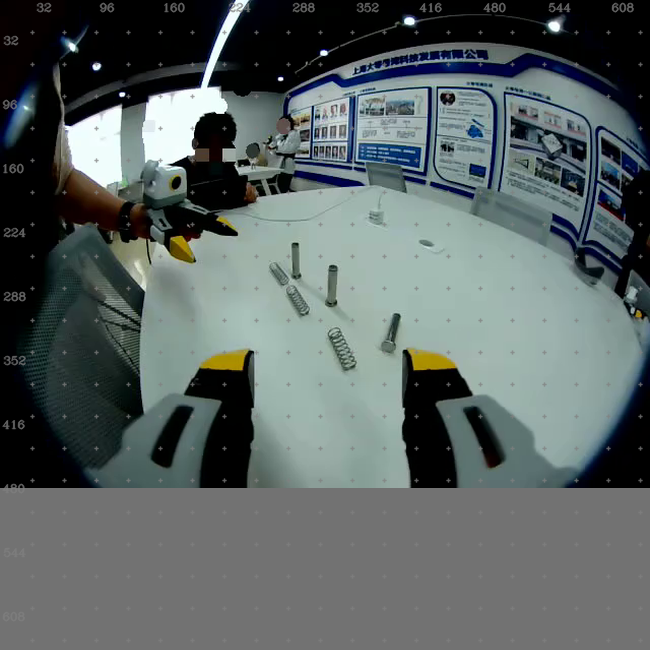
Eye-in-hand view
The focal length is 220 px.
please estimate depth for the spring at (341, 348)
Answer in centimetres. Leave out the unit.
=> 21.4
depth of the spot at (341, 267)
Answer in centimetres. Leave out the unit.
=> 37.6
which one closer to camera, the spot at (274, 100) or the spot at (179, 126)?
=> spot at (179, 126)
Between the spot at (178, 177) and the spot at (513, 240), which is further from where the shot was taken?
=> spot at (513, 240)
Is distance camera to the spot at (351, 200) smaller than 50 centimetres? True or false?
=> false
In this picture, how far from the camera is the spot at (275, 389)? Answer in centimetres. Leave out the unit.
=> 16.6
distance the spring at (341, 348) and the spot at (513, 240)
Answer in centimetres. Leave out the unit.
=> 78.4
